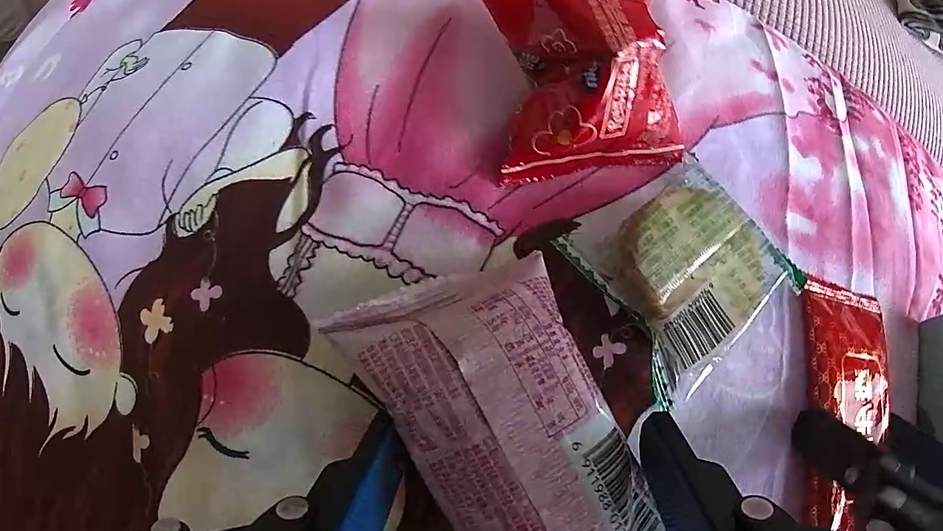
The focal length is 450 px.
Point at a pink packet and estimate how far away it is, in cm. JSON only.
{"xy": [495, 404], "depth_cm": 10.2}
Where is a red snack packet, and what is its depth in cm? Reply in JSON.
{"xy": [589, 44], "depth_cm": 11.4}
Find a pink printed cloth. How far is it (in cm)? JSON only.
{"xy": [249, 128], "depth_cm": 12.4}
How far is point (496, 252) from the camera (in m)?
0.139
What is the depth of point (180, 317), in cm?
11.2
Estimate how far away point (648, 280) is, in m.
0.126
